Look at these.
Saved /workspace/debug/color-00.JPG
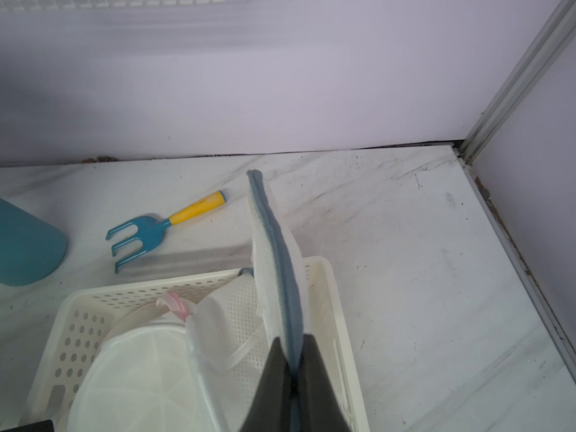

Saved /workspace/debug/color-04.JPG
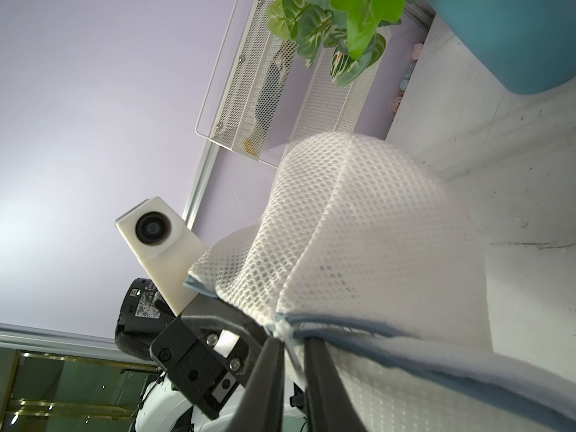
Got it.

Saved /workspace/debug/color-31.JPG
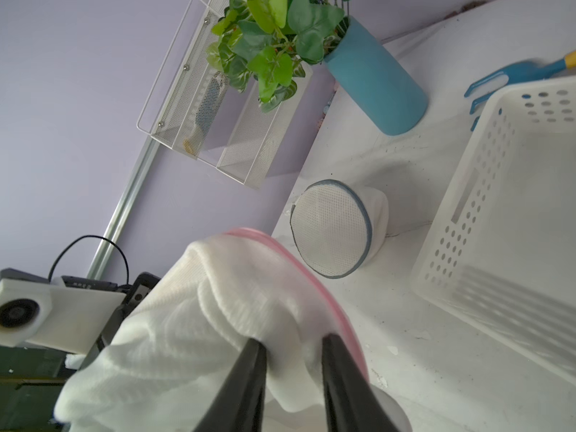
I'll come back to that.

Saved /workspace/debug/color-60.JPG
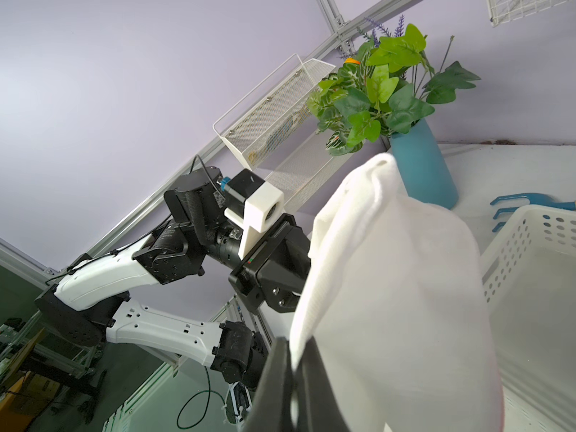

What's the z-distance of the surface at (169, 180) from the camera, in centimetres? Seen from the camera, the surface at (169, 180) lies at a depth of 65.1 centimetres.
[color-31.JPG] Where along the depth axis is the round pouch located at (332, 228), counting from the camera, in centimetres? Relative to the camera, the round pouch located at (332, 228) sits at a depth of 40.5 centimetres.
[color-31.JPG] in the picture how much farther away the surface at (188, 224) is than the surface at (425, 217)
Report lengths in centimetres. From the viewpoint, the surface at (188, 224) is farther than the surface at (425, 217) by approximately 31.4 centimetres.
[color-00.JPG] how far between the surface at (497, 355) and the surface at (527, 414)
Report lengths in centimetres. distance from the surface at (497, 355) to the surface at (527, 414) is roughly 6.1 centimetres
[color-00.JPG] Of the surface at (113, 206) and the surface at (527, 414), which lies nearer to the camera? Comparing how far the surface at (113, 206) and the surface at (527, 414) are from the camera, the nearer is the surface at (527, 414).
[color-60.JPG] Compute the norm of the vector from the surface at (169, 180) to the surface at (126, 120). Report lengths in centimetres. The surface at (169, 180) and the surface at (126, 120) are 16.2 centimetres apart.
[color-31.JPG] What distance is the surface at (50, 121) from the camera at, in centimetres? The surface at (50, 121) sits 51.9 centimetres from the camera.
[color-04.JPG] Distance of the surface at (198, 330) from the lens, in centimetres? Along the camera's viewing axis, the surface at (198, 330) is 15.8 centimetres out.
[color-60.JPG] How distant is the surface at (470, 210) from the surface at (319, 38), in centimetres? The Euclidean distance from the surface at (319, 38) to the surface at (470, 210) measures 61.2 centimetres.
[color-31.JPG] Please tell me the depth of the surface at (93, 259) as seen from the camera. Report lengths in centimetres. The distance between the lens and the surface at (93, 259) is 61.3 centimetres.
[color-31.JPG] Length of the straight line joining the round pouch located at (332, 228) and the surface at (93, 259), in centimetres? The round pouch located at (332, 228) and the surface at (93, 259) are 60.3 centimetres apart.
